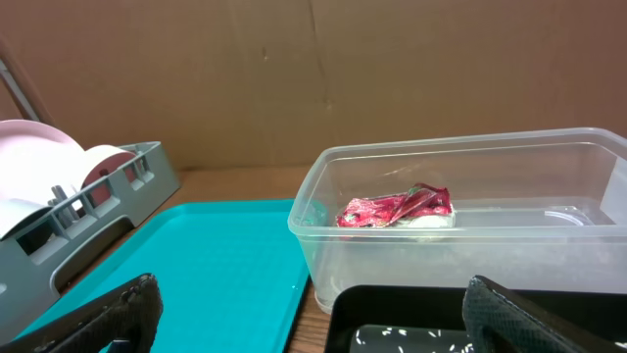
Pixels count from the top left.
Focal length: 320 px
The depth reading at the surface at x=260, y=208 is 51.8 cm.
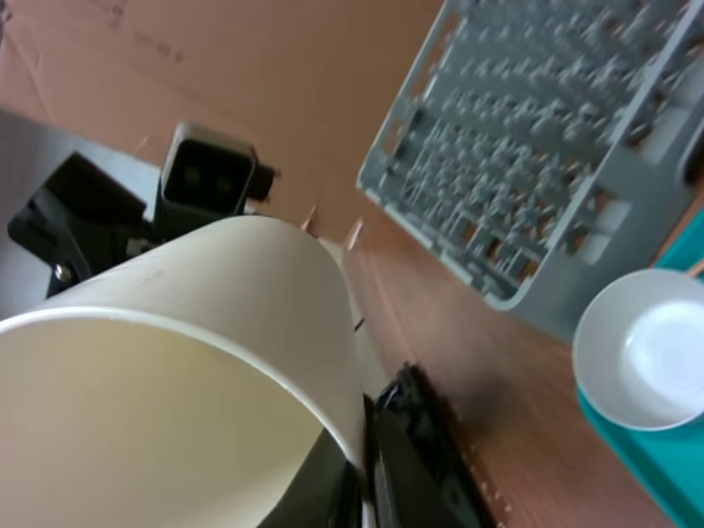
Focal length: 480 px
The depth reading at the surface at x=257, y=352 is 6.3 cm.
